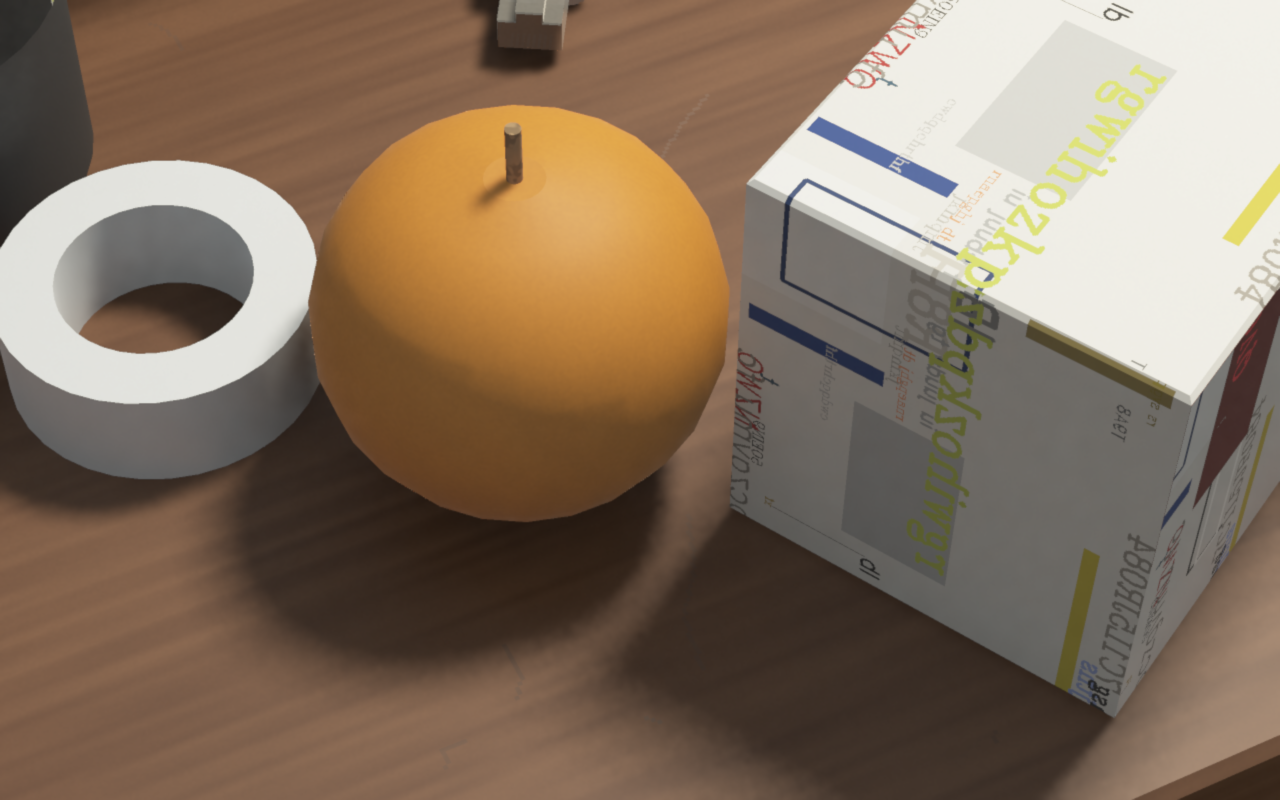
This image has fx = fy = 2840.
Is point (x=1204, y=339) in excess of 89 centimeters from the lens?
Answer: No
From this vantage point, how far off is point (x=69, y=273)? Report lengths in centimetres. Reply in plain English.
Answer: As far as I can tell, point (x=69, y=273) is 46.2 centimeters from the camera.
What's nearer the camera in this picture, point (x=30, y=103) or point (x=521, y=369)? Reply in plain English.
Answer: Between point (x=521, y=369) and point (x=30, y=103), the nearer to the camera turns out to be point (x=521, y=369).
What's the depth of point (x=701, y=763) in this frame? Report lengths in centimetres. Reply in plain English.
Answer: The camera depth at point (x=701, y=763) is 41.9 centimeters.
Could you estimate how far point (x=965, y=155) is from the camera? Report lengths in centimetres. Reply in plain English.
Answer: Looking through the camera, point (x=965, y=155) is about 39.4 centimeters away.
